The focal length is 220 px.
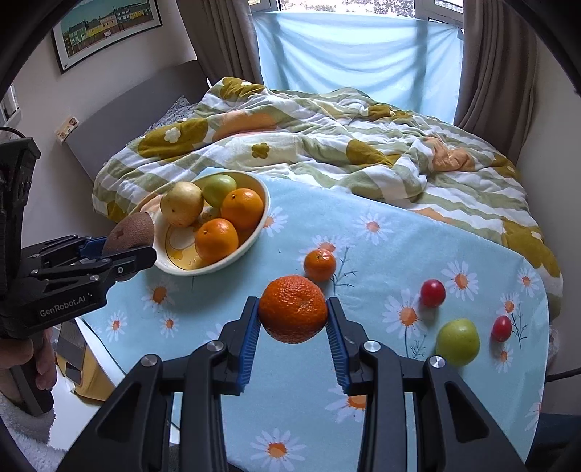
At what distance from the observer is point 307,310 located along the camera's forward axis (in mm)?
104

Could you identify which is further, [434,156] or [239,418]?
[434,156]

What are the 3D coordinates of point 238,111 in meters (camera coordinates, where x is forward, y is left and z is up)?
(0.786, 0.219, 0.569)

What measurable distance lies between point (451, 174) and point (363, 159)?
1.136ft

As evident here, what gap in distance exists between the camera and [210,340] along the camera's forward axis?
0.767 feet

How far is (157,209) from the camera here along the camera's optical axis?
2.248ft

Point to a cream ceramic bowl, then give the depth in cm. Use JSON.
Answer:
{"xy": [251, 240], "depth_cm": 26.3}

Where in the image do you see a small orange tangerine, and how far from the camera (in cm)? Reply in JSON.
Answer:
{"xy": [320, 265], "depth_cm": 24.1}

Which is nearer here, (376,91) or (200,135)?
(200,135)

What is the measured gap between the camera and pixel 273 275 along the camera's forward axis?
0.273 metres

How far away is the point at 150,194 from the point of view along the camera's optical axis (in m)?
0.722

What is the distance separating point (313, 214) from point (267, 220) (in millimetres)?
68

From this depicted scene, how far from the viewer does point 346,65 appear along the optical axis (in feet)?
3.320

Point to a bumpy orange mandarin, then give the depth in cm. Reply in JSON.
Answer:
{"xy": [292, 309], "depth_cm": 10.3}

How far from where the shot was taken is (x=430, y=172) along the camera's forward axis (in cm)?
61.5

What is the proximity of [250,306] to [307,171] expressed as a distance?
605 mm

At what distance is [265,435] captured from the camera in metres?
0.166

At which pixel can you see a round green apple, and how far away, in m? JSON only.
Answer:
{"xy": [458, 341], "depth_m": 0.153}

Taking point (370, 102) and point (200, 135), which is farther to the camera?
point (370, 102)

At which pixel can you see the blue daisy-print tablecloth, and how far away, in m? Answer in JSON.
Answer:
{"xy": [363, 247], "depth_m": 0.279}

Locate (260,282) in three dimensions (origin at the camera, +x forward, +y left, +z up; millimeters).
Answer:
(270, 37, -42)

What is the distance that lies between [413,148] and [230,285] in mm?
682
